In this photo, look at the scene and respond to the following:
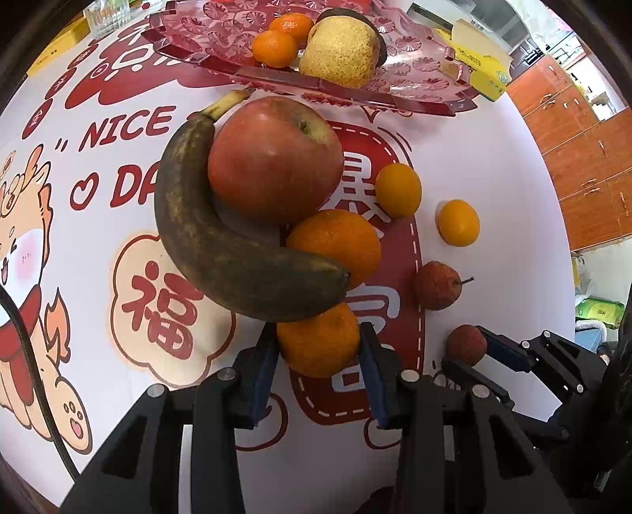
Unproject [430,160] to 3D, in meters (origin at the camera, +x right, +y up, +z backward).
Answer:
(0.103, 0.096, -0.182)

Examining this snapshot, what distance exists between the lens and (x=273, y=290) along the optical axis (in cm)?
8.6

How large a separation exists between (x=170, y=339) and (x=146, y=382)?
1.29 inches

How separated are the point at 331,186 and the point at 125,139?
0.530 ft

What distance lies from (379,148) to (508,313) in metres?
0.20

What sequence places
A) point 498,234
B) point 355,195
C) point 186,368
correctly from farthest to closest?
1. point 498,234
2. point 355,195
3. point 186,368

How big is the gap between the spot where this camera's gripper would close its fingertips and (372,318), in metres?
0.04

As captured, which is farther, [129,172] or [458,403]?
[129,172]

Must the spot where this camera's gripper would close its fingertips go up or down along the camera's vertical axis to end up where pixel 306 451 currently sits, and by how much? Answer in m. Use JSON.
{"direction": "down", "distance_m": 0.079}

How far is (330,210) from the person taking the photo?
0.366 ft

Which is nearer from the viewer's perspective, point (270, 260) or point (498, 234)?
point (270, 260)

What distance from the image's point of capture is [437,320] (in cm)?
15.6

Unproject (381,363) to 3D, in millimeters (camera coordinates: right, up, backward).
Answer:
(26, -36, -85)

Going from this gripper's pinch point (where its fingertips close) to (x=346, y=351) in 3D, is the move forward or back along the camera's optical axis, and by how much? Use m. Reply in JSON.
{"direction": "back", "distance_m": 0.026}

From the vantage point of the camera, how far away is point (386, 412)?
65 millimetres

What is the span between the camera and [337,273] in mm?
85

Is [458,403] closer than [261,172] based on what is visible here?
Yes

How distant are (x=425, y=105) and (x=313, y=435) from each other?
0.656 ft

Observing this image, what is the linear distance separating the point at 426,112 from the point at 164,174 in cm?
13.9

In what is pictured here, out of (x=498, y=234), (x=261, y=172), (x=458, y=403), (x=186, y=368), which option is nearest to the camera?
(x=458, y=403)

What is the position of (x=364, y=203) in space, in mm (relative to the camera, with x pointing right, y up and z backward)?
(34, 44, -156)

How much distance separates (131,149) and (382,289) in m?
0.20

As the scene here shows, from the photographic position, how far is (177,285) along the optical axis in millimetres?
120

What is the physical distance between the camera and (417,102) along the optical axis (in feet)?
0.32

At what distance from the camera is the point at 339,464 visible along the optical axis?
123 millimetres

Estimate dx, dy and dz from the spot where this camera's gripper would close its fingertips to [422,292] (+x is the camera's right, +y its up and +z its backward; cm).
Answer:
(6.8, 2.0, -1.1)

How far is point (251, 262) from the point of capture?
0.286 ft
